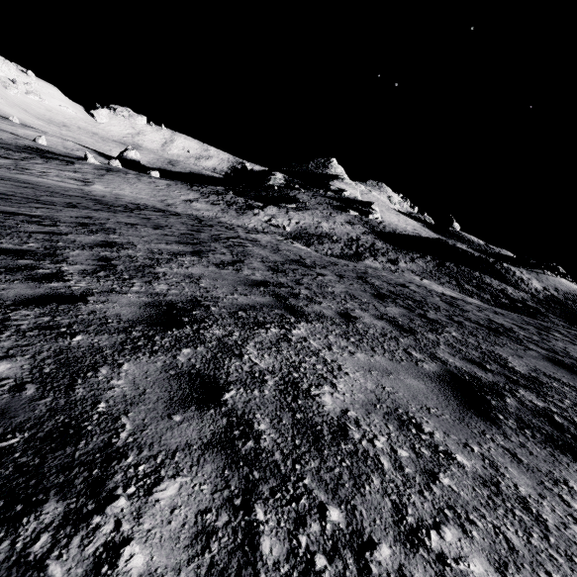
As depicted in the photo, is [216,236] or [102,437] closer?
[102,437]

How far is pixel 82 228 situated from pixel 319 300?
588 cm

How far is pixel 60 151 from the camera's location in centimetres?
4221

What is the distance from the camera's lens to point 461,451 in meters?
2.03

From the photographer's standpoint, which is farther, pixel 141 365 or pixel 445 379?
pixel 445 379

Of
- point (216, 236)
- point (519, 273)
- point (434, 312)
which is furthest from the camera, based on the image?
point (519, 273)

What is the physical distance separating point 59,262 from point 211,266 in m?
2.98

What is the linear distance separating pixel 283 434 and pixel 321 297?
511 centimetres

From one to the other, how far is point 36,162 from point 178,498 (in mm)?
33500

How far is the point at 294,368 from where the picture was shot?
102 inches

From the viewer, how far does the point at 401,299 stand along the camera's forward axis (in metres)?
9.51

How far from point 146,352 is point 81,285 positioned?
2.04 metres

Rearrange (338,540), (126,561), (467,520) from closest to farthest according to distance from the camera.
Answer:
(126,561) < (338,540) < (467,520)

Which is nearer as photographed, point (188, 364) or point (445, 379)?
point (188, 364)

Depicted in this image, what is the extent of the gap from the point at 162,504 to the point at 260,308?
3.48m

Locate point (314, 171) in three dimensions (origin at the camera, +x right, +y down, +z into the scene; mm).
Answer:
(6337, -28747, 77621)

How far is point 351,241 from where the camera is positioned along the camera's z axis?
31370 millimetres

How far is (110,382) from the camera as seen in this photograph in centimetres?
173

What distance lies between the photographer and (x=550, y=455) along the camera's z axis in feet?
7.76

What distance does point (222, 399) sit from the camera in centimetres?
182

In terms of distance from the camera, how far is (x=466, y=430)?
2.38m

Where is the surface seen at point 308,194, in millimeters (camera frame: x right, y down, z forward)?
(3659, -17371, 58259)

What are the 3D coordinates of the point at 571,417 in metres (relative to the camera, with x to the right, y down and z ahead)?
(2.95, 1.34, 3.33)
